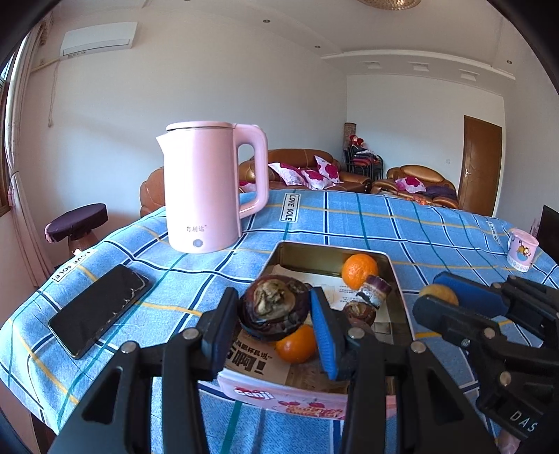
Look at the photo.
- nearer item, the spot at x=187, y=216 vs the spot at x=347, y=357: spot at x=347, y=357
- closest to lens, the spot at x=178, y=241 or the spot at x=231, y=68: spot at x=178, y=241
- closer to viewer the spot at x=257, y=82 vs the spot at x=225, y=165: spot at x=225, y=165
- sensor-to-spot at x=229, y=224 distance (mm): 360
- distance between the spot at x=231, y=68 and the spot at x=257, y=82 (mm): 438
- d(the spot at x=187, y=216, the spot at x=225, y=165) (mm): 102
